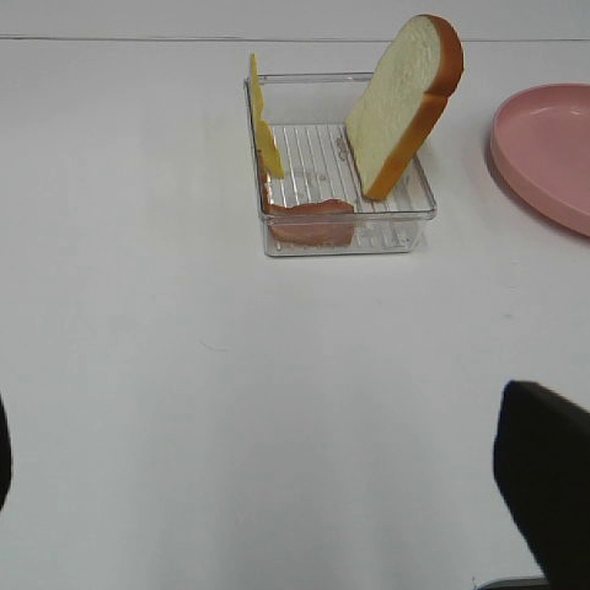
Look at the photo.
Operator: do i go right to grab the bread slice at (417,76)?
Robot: Yes
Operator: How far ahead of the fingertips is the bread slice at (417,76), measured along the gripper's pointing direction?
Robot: About 385 millimeters
